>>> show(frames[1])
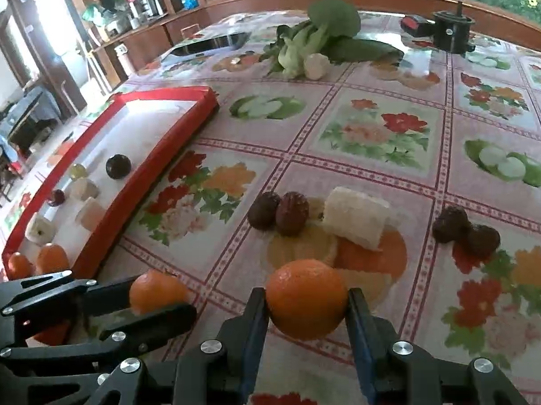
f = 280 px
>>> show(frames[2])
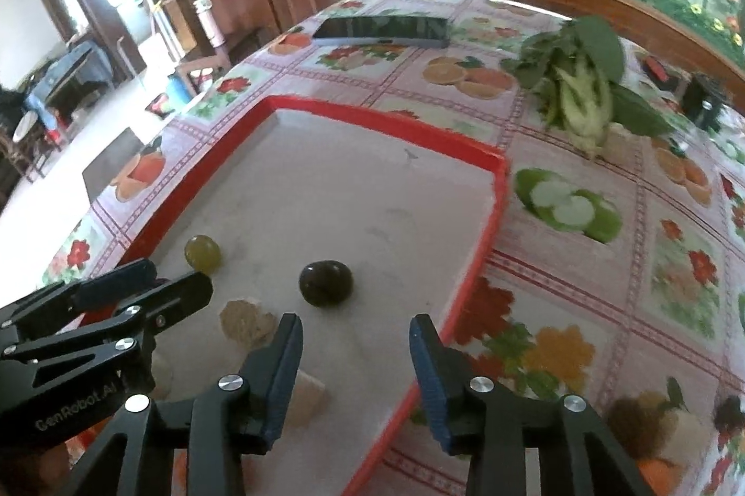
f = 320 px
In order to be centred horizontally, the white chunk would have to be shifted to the right.
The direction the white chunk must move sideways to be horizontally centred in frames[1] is left.
